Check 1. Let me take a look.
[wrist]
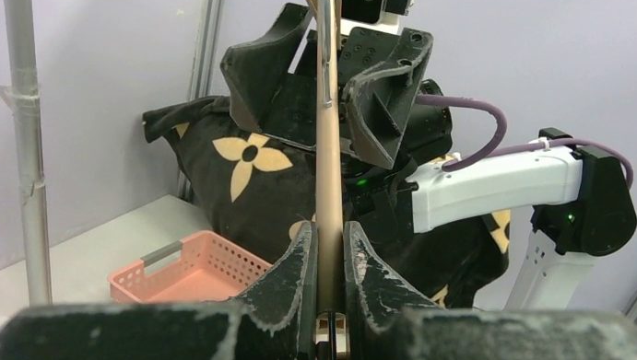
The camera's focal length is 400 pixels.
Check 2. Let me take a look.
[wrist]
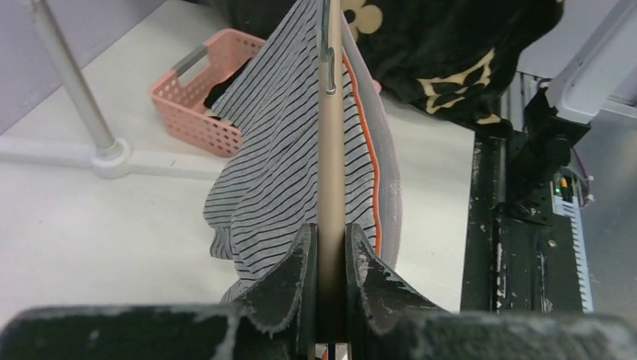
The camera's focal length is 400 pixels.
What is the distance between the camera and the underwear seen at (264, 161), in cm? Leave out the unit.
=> 23.6
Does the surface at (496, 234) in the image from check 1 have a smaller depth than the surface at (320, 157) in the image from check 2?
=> No
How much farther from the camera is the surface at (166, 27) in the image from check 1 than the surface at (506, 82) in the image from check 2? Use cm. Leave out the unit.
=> 12.5
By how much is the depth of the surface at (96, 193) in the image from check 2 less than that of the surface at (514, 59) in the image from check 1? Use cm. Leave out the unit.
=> 13.6
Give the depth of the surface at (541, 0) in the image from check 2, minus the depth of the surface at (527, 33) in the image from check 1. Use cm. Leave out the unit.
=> -10.8
